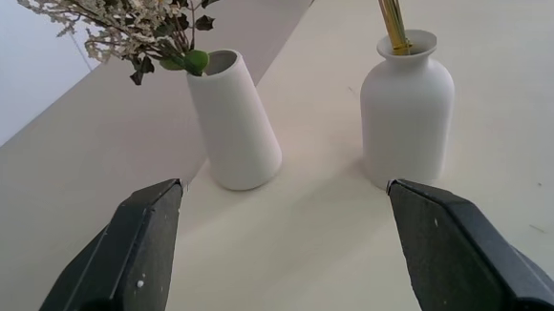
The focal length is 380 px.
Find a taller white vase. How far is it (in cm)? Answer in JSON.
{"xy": [408, 90], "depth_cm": 28.9}
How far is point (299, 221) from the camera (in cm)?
35.9
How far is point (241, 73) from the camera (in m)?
0.337
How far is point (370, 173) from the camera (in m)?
0.367
